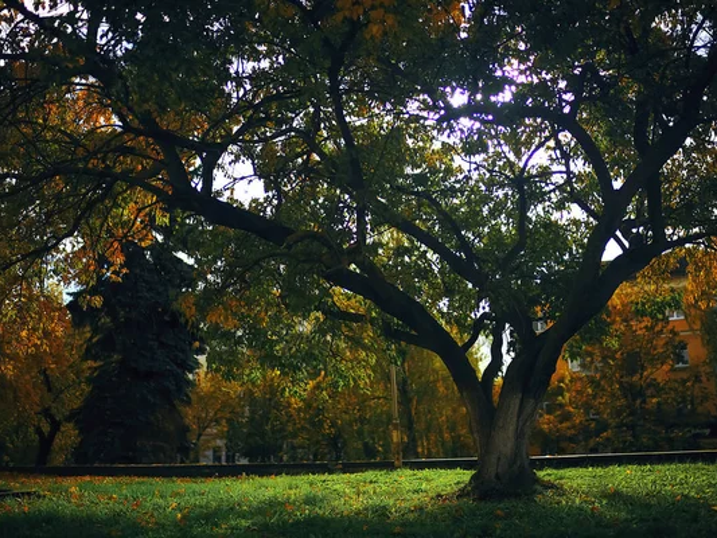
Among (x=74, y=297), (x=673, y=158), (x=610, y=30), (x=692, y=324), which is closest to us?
(x=610, y=30)

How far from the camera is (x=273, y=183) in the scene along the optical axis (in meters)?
16.9

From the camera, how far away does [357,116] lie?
17.2 meters

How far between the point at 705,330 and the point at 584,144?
37862 mm

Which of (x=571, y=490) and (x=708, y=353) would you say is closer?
(x=571, y=490)

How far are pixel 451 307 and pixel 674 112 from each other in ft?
26.4

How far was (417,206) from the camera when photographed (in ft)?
58.9

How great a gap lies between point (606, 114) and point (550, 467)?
10.4 meters

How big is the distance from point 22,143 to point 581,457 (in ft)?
50.6

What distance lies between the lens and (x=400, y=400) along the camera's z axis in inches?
2025

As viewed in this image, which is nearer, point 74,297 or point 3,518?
point 3,518

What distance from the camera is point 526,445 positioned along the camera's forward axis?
15.4 m

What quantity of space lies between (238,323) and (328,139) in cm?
448

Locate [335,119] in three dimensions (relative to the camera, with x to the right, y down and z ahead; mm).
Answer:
(-420, -2760, 16053)

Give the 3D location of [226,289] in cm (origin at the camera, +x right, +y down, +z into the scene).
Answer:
(-244, 39, 1619)

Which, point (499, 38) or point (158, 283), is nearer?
point (499, 38)

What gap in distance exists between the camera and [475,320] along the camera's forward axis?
1874 centimetres

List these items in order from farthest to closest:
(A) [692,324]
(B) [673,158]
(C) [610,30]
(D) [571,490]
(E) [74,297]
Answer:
1. (A) [692,324]
2. (E) [74,297]
3. (B) [673,158]
4. (D) [571,490]
5. (C) [610,30]

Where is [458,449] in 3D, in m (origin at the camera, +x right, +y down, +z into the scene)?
(6.31, 11.46, 55.18)

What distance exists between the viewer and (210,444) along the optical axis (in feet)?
230

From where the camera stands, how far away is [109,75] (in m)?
12.9

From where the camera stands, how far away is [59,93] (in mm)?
15264

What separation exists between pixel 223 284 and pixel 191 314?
4.22 feet
